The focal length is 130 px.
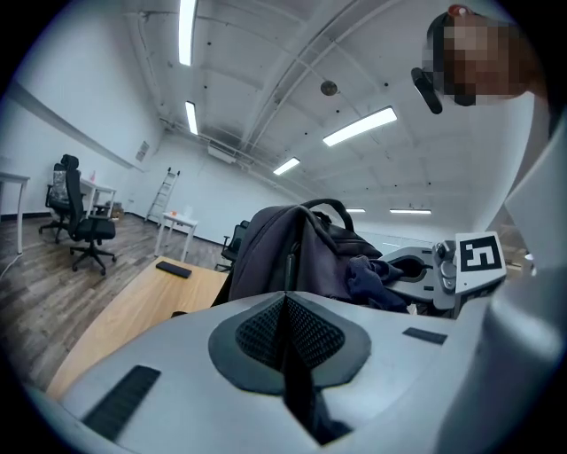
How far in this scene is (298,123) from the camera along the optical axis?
106.41 inches

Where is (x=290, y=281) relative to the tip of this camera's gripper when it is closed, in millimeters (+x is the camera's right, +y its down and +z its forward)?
(-3, -6, 3)

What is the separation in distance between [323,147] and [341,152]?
0.513 m

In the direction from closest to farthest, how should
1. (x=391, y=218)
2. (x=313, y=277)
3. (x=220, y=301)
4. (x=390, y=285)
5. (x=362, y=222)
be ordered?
(x=313, y=277) → (x=390, y=285) → (x=220, y=301) → (x=391, y=218) → (x=362, y=222)

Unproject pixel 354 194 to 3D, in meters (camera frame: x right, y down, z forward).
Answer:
(2.840, -1.315, 4.966)

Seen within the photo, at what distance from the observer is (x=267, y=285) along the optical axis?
11.4cm

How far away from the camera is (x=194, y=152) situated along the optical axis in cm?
372.2

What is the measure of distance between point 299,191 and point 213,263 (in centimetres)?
410.4

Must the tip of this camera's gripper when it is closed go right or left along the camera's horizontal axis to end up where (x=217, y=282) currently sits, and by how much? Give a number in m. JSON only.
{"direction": "left", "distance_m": 0.358}

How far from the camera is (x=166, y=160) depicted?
3299 mm

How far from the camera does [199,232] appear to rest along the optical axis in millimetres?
4033

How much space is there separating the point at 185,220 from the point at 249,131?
278.7cm

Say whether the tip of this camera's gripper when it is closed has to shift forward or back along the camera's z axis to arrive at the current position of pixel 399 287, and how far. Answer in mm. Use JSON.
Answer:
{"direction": "forward", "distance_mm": 33}

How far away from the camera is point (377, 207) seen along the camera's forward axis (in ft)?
16.637

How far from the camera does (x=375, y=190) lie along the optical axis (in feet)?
13.923

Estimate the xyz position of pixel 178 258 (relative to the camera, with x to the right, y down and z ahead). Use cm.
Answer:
(-203.0, 60.1, 215.6)

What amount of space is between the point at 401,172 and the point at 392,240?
8.413 ft

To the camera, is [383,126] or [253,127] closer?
[383,126]

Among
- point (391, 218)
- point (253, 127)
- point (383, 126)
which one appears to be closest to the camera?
point (383, 126)

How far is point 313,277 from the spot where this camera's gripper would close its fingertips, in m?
0.022

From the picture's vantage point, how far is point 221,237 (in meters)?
4.392

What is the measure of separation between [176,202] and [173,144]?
2007 mm

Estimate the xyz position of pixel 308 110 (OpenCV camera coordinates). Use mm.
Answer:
(511, -2441, 2253)

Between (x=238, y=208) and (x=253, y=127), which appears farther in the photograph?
(x=238, y=208)

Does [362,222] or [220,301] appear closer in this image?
[220,301]

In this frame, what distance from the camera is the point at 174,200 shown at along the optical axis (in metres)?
3.572

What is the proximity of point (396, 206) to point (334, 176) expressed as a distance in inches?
112.21
